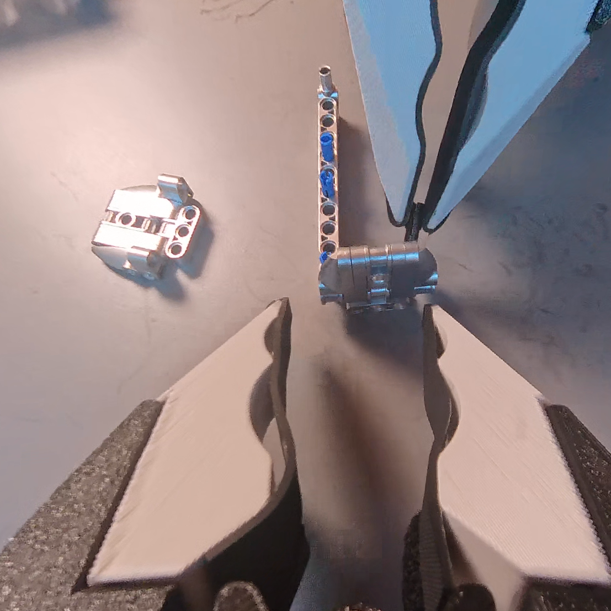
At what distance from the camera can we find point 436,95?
0.203m

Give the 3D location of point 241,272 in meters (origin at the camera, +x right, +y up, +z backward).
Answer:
(-0.023, 0.010, -0.184)

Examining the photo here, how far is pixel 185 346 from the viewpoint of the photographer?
0.175m

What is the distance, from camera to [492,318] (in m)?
0.160

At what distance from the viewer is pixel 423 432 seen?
14.8 cm

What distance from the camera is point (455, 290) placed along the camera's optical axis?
16.6 centimetres

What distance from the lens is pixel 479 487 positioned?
0.227ft

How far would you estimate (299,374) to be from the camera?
0.163 metres

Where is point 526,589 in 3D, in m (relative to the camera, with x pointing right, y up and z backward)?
(0.031, -0.040, -0.054)

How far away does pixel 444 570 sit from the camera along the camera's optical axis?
0.222 ft

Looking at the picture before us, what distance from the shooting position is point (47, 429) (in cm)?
17.0
